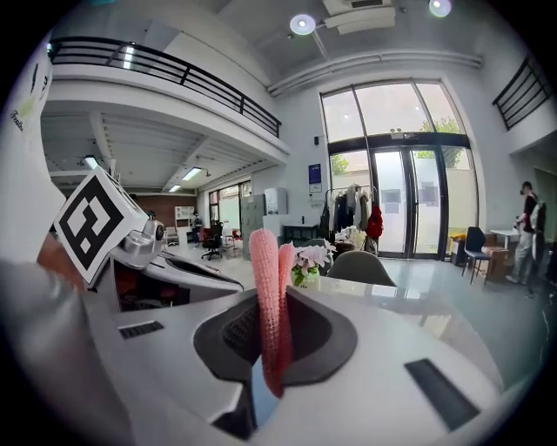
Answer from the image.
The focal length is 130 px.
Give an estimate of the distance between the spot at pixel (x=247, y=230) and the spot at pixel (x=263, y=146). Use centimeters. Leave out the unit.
226.3
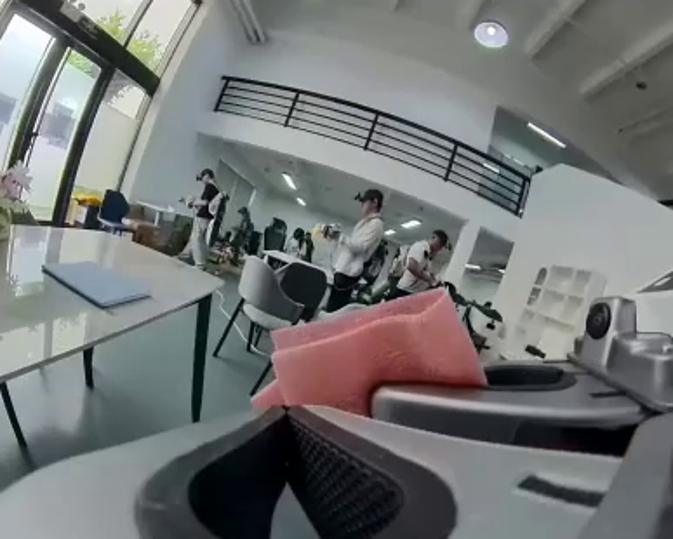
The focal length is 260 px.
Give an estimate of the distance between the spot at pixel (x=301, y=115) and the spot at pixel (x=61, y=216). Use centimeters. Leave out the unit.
424.2
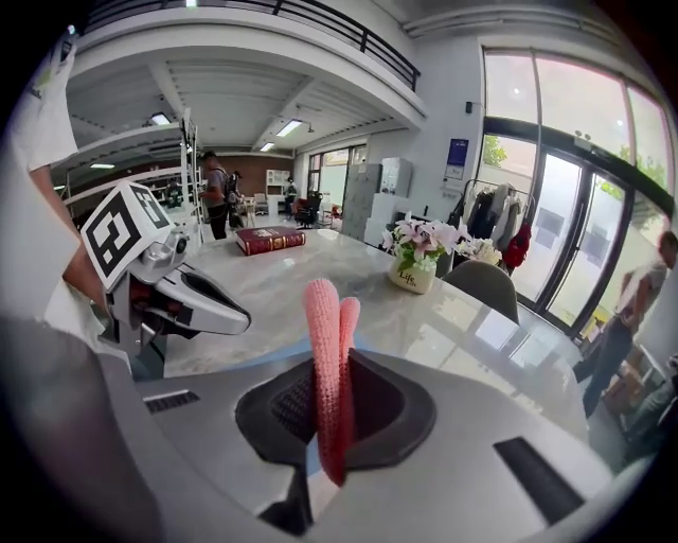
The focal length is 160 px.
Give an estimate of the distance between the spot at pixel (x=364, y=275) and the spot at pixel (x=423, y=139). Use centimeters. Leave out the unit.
332.2
